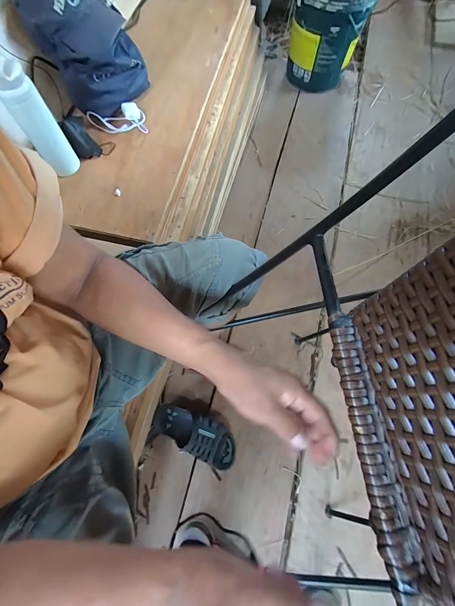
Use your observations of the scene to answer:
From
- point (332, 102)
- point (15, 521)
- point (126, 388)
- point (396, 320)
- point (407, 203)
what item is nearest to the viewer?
point (396, 320)

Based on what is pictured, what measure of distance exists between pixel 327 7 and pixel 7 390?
146.0 centimetres

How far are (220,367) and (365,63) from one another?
6.082ft

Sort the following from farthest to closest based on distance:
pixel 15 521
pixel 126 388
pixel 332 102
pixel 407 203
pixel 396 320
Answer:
pixel 332 102, pixel 407 203, pixel 126 388, pixel 15 521, pixel 396 320

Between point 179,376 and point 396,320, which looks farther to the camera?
point 179,376

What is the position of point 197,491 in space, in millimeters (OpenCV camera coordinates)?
(-79, 493, 743)

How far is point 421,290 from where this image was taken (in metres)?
0.206

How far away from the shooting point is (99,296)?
34.0 centimetres

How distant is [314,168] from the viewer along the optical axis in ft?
3.614

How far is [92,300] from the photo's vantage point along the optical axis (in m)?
0.344

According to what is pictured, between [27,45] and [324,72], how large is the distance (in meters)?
1.109

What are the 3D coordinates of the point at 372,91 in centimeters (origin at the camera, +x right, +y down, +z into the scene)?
(66.3, -96.6, 130.0)

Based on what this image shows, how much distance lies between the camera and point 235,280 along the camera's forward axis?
416 millimetres

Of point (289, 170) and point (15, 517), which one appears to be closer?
point (15, 517)

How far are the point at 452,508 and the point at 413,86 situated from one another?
1.720m

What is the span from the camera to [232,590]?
0.198 meters

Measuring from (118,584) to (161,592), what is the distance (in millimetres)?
38

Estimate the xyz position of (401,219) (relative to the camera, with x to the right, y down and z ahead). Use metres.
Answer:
(0.612, -0.294, 1.004)

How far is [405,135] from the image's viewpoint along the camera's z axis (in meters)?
1.174

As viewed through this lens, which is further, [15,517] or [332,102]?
[332,102]

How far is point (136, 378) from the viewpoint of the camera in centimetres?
46.5

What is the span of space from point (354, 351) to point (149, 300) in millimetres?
229

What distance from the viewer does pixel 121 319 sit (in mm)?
350
